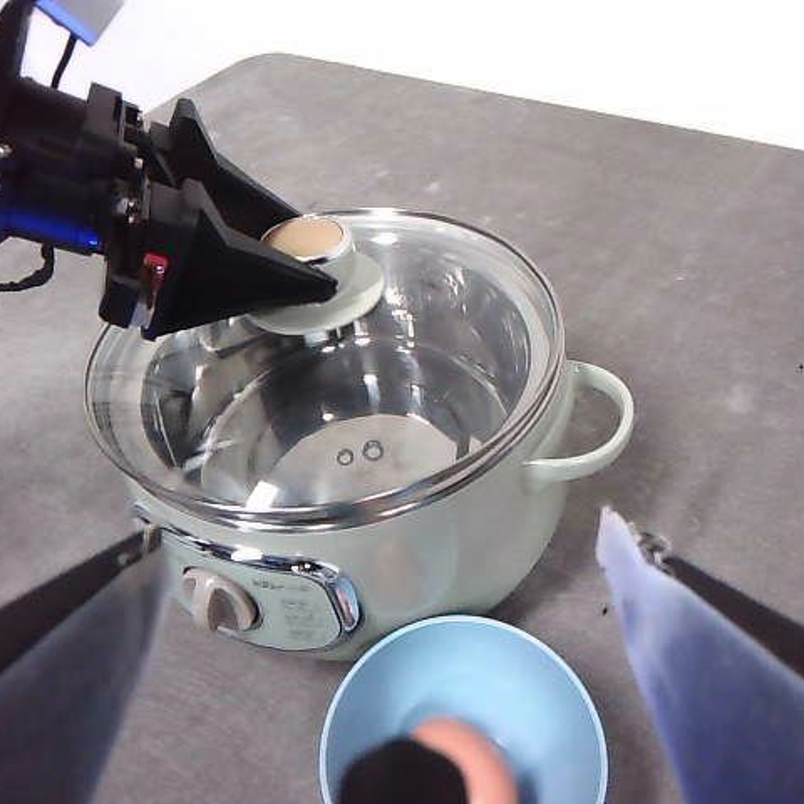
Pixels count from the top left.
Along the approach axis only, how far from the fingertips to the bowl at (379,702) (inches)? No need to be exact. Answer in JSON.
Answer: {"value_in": 7}
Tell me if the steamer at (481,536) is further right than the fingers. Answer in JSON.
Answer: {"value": true}
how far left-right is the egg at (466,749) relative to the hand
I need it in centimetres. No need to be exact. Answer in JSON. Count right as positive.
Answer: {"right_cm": 3}
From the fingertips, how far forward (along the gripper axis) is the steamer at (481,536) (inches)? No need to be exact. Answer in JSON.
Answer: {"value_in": 7}
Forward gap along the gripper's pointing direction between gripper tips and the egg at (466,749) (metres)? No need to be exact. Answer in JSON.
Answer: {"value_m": 0.14}
